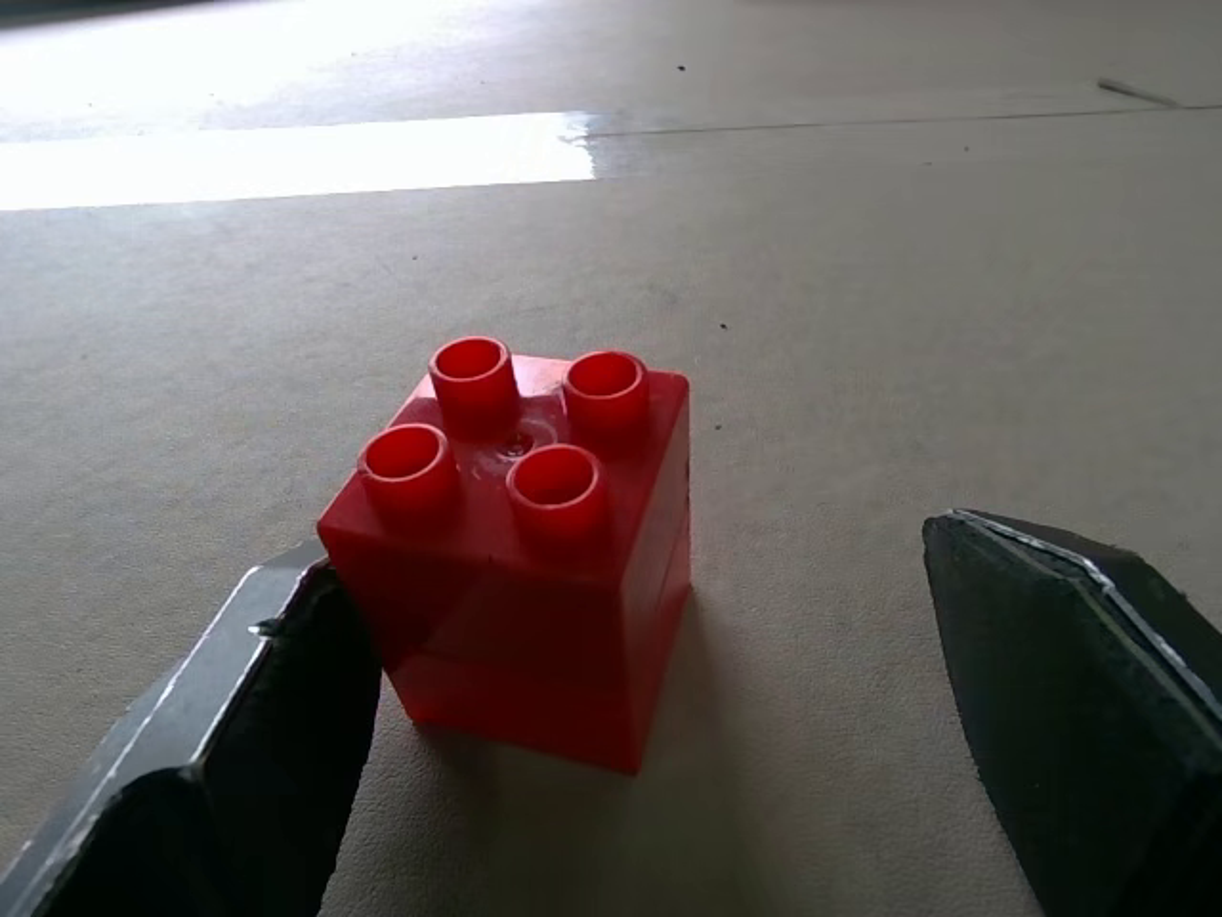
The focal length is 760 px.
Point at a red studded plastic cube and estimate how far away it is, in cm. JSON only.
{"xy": [506, 539], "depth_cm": 7.1}
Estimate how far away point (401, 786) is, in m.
0.09
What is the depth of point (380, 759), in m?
0.09
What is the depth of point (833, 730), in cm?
9.2
